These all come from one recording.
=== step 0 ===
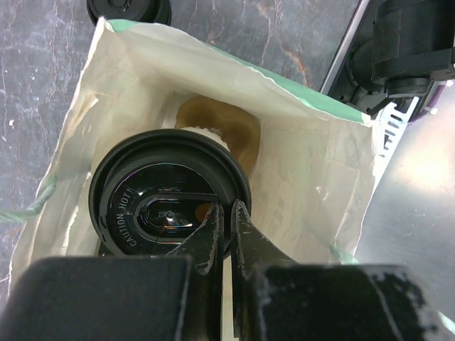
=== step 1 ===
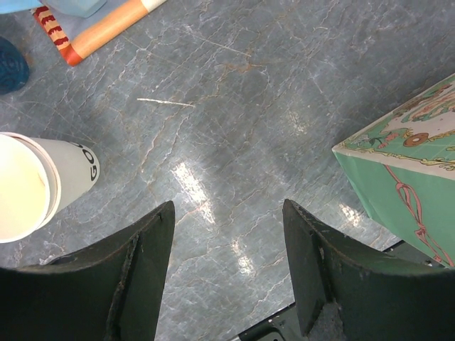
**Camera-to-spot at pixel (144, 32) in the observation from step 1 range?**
12.7 inches

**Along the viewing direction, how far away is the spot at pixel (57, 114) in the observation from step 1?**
13.1 inches

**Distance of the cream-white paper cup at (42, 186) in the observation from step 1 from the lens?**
8.7 inches

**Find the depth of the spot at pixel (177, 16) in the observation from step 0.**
13.6 inches

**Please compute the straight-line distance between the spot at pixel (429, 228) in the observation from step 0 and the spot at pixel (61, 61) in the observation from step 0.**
21.7 inches

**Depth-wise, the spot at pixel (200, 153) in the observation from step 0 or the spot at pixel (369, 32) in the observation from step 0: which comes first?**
The spot at pixel (200, 153) in the observation from step 0

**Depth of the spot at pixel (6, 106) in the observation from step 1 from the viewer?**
12.9 inches

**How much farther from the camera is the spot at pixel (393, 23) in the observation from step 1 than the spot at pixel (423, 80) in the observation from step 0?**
3.4 inches

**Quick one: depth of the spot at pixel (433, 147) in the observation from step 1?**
8.0 inches

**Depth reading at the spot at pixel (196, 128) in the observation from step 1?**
13.4 inches

